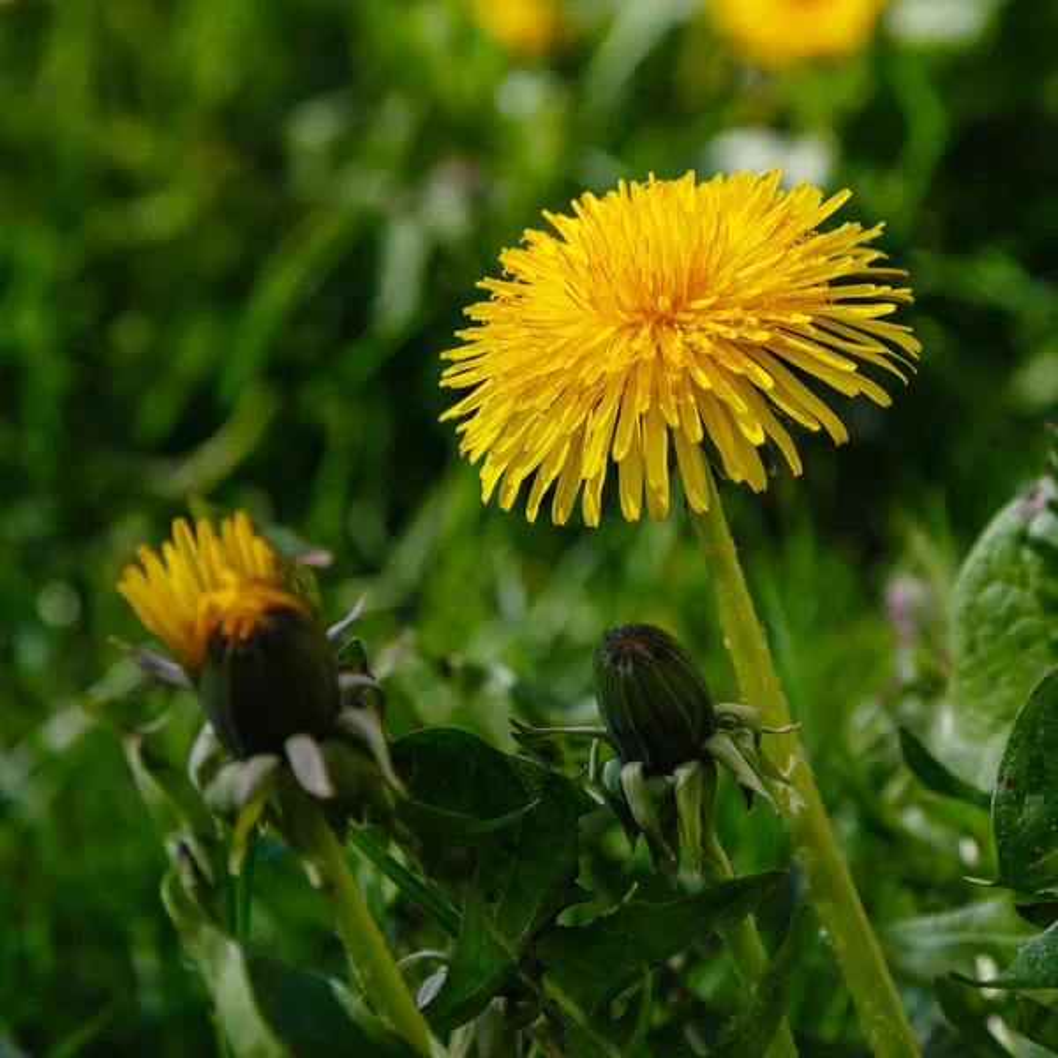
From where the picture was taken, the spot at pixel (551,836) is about 0.203 m away.
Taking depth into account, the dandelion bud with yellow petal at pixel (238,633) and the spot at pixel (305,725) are 0.009 m apart.
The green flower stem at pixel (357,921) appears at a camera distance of 0.192 m.
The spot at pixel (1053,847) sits 0.207 m from the camera.
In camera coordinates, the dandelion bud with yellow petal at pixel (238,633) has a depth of 0.184 m.
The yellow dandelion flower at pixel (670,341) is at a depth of 0.202 m.
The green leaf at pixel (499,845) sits 0.206 m from the camera.
